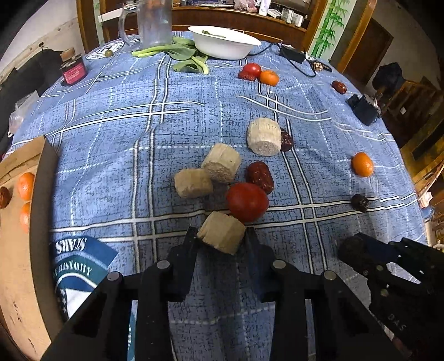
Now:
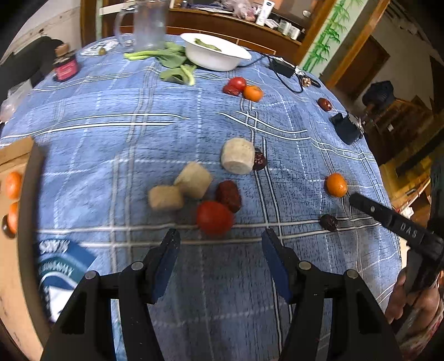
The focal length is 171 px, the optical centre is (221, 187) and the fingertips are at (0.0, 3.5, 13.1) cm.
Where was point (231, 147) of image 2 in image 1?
[257, 127]
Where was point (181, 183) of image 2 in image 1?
[209, 165]
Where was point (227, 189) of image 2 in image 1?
[258, 170]
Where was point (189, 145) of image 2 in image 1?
[212, 129]
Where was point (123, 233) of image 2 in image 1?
[147, 225]
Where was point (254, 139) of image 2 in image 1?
[278, 121]
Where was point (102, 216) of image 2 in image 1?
[123, 208]
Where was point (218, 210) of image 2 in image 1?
[251, 191]
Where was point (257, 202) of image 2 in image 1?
[289, 184]
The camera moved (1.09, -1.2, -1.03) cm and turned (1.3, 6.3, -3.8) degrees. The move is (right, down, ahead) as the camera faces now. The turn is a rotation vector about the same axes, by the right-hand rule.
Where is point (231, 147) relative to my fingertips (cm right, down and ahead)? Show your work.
In image 1: (257, 127)
Lens distortion: too large to triangulate
Estimated depth ≈ 17.1 cm
Right of the camera = (x − centre x) × depth / focal length = (231 − 221) × 17.1 / 171 = 1.0 cm
Down from the camera = (y − centre y) × depth / focal length = (147 − 187) × 17.1 / 171 = -4.0 cm
Offset = (right, down, depth) − fingertips = (1.0, -4.0, 17.1) − (0.0, 3.5, 13.1) = (1.0, -7.5, 4.0) cm
Is that point where the fingertips would close? no
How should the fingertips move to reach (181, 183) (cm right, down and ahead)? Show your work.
In image 1: (209, 165)
Lens distortion: small
Without the rotation = (209, 165) rotated by (-1.3, -6.3, 3.8) degrees = (191, 167)
Disparity in y = 167 − 183 = -16 px
Pixels from centre = 167 − 187 = -20 px
Depth = (focal length × move down − pixels from centre × move ahead) / disparity = (171 × (-1.2) − (-20) × (-1.03)) / (-16) = (-205.2 − 20.6) / (-16) = -225.8 / (-16) = 14.1 cm
Right of the camera = (x − centre x) × depth / focal length = (181 − 221) × 14.1 / 171 = -3.3 cm
Down from the camera = (y − centre y) × depth / focal length = (183 − 187) × 14.1 / 171 = -0.3 cm
Offset = (right, down, depth) − fingertips = (-3.3, -0.3, 14.1) − (0.0, 3.5, 13.1) = (-3.3, -3.8, 1.0) cm
Is that point where the fingertips would close? no
